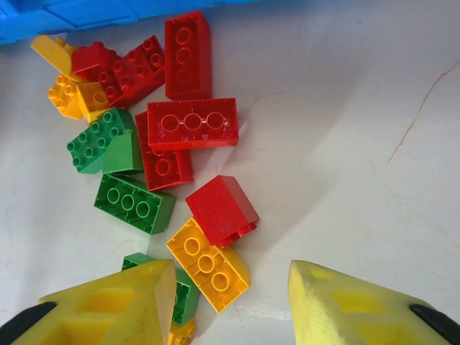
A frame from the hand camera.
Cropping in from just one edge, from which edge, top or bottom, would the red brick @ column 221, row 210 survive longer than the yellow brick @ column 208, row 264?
bottom
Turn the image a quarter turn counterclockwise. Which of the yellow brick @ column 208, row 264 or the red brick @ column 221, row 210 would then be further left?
the red brick
